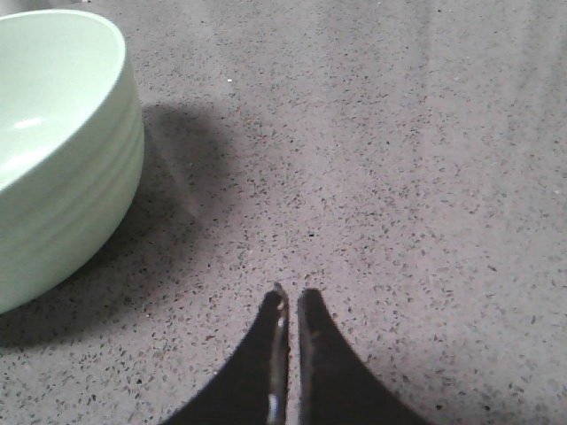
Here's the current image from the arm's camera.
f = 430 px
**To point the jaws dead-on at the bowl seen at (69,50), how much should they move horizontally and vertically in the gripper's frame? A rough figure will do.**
left by 131 mm and up by 64 mm

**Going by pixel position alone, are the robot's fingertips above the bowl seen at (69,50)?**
no

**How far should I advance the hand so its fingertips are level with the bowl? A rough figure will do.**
about 187 mm

